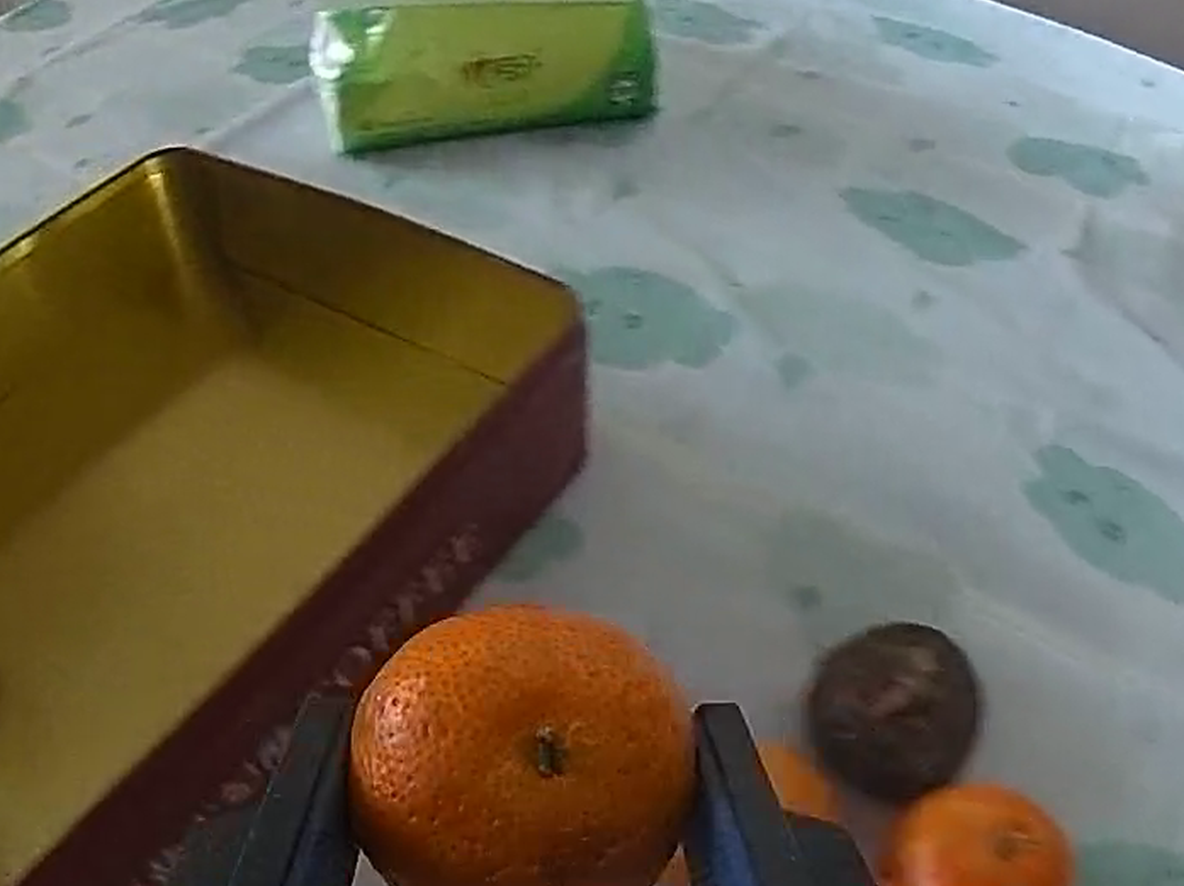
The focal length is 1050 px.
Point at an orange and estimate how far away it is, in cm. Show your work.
Position in the image: (515, 744)
Edges: (350, 775), (693, 775)
Size in pixels = 693 - 350 = 343 px
Real size ≈ 3.5 cm
Depth = focal length × real size / size in pixels = 1050 × 3.5 / 343 = 10.7 cm
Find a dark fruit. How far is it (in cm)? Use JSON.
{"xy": [894, 705], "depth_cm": 20.7}
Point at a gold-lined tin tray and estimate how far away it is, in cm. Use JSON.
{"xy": [233, 421], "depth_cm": 31.1}
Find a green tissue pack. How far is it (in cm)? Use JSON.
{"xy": [449, 16], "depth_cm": 38.5}
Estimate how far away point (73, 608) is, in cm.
26.4
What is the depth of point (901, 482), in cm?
28.0
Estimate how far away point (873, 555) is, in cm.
26.4
